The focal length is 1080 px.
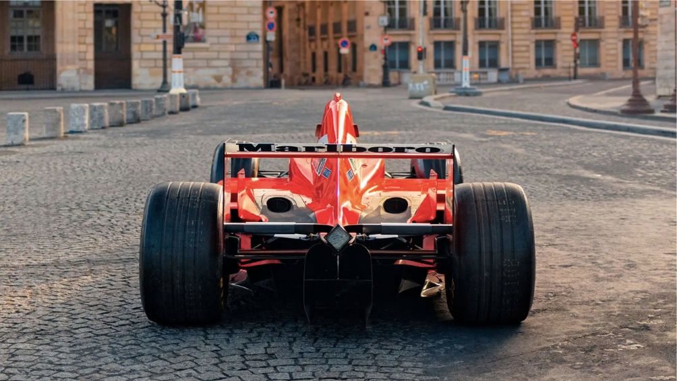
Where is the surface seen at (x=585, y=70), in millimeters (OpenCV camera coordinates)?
(14997, -7283, 65250)

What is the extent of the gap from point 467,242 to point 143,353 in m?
1.45

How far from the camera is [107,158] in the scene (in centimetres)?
1405

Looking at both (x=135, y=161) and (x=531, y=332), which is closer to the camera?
(x=531, y=332)

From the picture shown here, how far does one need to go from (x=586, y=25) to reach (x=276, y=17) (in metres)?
18.9

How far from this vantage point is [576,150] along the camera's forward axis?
49.2 feet

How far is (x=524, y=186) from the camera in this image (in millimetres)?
10805

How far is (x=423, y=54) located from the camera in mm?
48562

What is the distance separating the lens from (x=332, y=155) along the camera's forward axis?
4914 mm

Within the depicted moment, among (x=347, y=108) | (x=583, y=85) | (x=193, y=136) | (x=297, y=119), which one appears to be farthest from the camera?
(x=583, y=85)

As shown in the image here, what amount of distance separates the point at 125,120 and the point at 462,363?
704 inches

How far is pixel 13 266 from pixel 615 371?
3831 mm

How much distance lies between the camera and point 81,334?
4.79 meters

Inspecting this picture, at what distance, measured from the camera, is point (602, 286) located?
5.86 m

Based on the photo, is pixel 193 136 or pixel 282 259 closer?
pixel 282 259

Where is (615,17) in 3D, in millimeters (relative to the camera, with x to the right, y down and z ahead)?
(16999, -10575, 65875)

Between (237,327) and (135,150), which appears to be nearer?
(237,327)

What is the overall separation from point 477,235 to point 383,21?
5356 centimetres

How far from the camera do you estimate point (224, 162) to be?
4.99 metres

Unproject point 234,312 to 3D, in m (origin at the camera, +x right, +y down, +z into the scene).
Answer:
(-0.50, 0.59, 5.18)

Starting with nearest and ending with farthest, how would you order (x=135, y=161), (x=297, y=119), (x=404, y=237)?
(x=404, y=237), (x=135, y=161), (x=297, y=119)

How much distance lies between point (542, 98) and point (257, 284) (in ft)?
94.2

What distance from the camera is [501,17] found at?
62938mm
